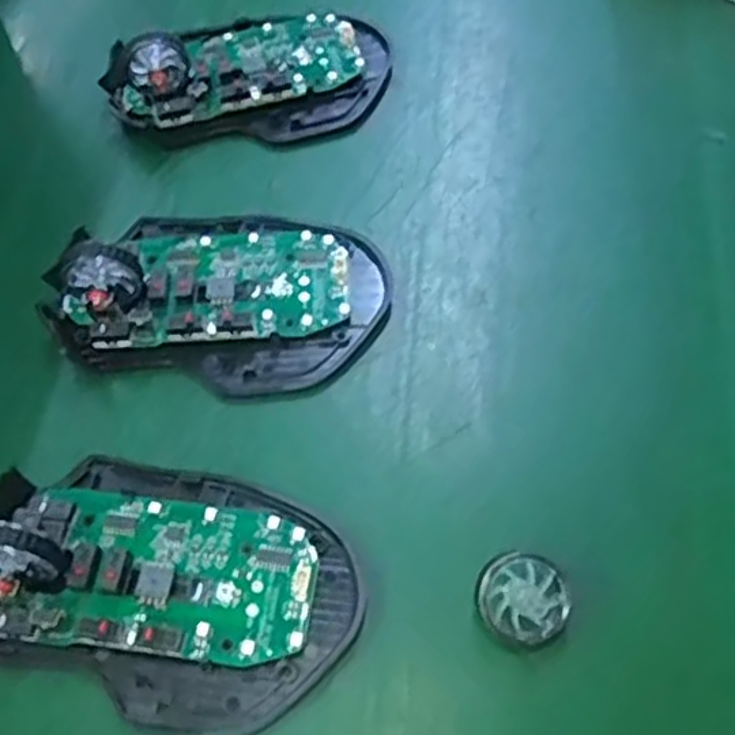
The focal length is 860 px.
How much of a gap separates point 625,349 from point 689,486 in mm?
52

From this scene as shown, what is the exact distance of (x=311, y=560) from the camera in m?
0.24

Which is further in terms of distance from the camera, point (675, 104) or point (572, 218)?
point (675, 104)

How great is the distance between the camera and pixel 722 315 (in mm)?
299

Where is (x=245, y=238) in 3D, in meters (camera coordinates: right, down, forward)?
(-0.044, -0.047, 0.313)

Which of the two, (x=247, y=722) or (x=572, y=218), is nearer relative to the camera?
(x=247, y=722)

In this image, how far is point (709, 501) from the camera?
26.2 cm

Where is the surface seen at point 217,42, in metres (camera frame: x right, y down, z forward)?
(-0.065, -0.140, 0.375)

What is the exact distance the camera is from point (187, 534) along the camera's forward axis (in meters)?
0.25

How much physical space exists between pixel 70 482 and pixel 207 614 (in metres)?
0.07

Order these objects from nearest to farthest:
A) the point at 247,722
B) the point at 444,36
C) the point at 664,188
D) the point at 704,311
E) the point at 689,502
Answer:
the point at 247,722, the point at 689,502, the point at 704,311, the point at 664,188, the point at 444,36

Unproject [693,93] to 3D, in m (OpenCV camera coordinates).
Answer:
(0.133, -0.112, 0.360)

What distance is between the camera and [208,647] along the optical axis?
0.23m

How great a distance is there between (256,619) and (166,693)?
3.1cm

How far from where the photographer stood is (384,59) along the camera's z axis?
0.37 m

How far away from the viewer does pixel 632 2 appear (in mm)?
387

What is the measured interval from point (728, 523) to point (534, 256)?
0.11 meters

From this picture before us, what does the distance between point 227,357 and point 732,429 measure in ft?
0.54

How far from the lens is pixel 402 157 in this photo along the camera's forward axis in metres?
0.35

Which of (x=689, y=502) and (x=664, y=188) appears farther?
(x=664, y=188)

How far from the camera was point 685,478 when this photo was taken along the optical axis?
0.27 meters

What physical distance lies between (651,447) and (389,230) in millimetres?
123

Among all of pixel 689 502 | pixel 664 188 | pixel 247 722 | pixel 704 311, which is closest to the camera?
pixel 247 722
